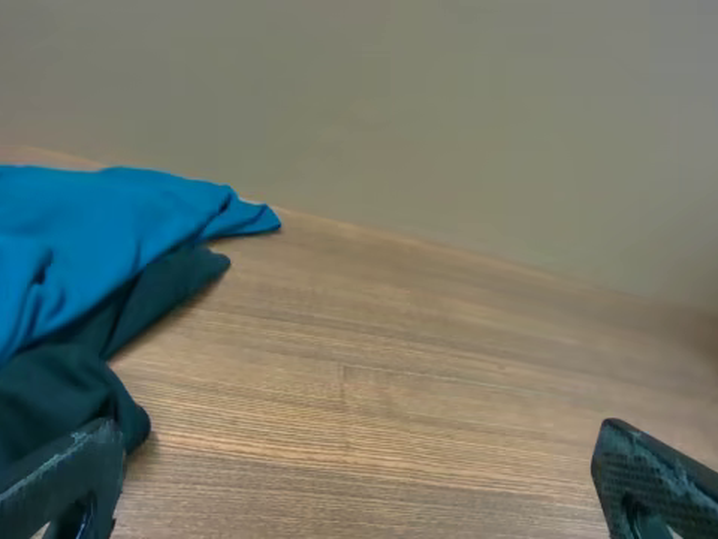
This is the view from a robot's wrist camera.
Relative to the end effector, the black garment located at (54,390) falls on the left.
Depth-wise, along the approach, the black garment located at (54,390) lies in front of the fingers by 4.9 in.
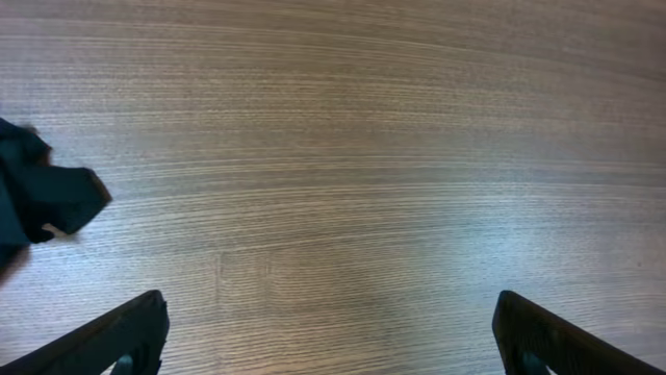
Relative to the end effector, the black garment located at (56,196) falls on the left.
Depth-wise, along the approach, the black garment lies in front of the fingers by 4.9 in.
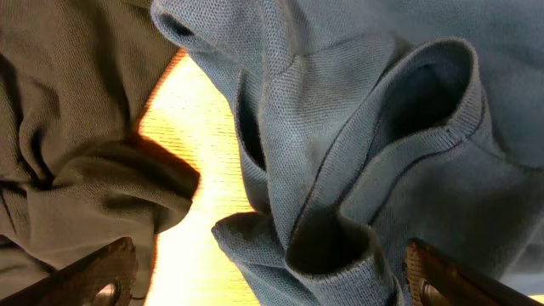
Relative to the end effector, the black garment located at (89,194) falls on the left.
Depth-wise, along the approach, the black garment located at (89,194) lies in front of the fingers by 1.8 in.
